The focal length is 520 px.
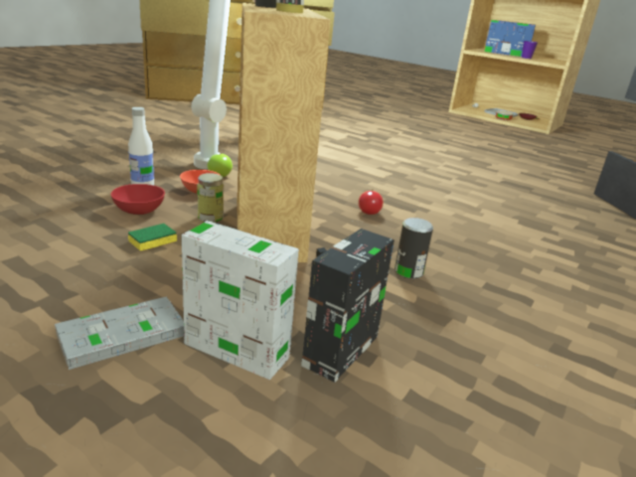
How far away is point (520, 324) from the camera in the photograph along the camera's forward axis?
1.018 metres

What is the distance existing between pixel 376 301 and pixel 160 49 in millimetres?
1924

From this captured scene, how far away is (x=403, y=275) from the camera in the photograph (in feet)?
3.725

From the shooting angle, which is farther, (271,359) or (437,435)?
(271,359)

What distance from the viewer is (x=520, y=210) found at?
62.23 inches

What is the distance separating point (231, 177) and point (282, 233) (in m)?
0.549

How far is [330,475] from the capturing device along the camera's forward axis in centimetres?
66.5

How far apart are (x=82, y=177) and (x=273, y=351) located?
3.250 ft

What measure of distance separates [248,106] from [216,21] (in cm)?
64.3

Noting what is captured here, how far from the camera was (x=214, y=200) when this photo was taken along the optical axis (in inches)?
49.93

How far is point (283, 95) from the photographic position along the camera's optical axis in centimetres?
98.9

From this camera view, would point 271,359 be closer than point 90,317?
Yes

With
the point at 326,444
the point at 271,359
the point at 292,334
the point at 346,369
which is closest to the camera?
the point at 326,444

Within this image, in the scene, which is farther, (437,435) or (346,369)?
(346,369)

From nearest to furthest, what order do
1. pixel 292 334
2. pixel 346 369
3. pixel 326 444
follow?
1. pixel 326 444
2. pixel 346 369
3. pixel 292 334

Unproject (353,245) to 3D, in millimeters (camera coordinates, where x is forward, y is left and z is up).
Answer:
(814, -56, -12)

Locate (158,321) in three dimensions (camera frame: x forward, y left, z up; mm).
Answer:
(884, 273, -142)

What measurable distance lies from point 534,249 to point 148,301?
0.955 m

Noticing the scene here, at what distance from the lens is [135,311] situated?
90.3cm

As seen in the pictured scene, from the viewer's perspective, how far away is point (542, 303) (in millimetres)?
1097

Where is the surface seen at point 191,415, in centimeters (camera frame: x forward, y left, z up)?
(73.2, 17.9, -25.1)

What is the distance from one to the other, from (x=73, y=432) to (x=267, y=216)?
1.827ft

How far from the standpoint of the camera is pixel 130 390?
766 mm
